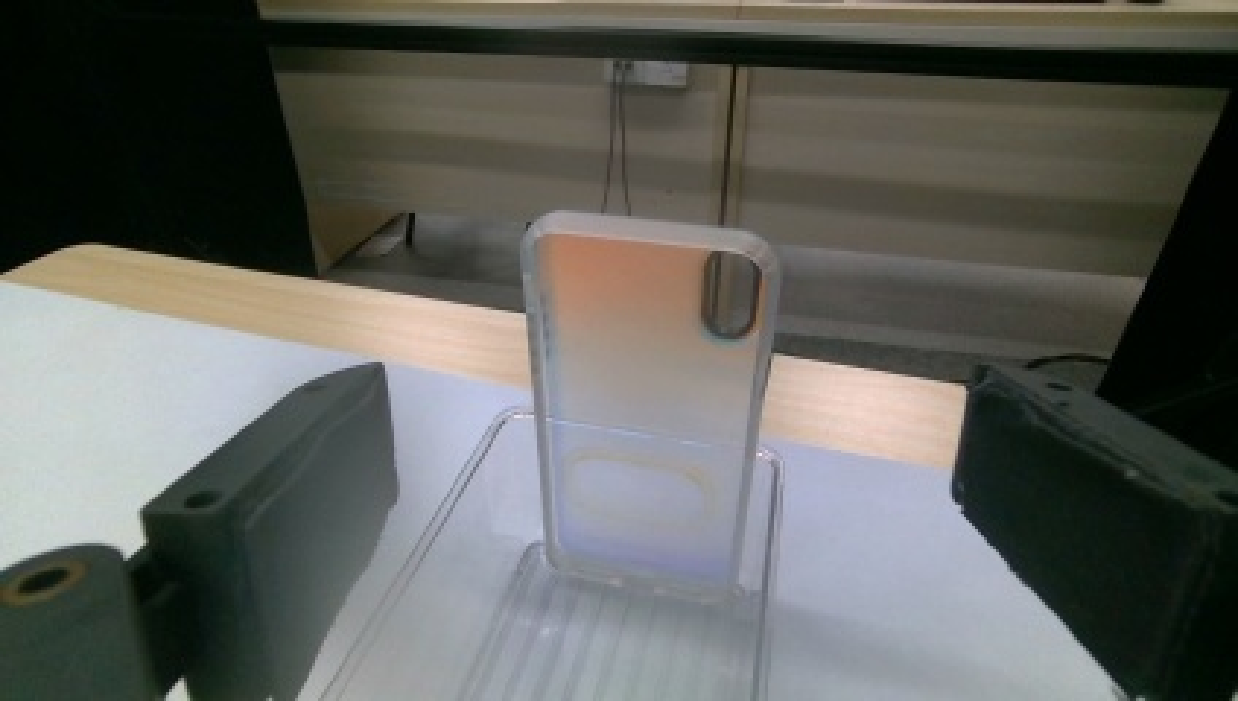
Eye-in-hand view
true width of the phone case at (x=652, y=293)	7.3 cm
the phone case at (x=652, y=293) range from camera	18.3 cm
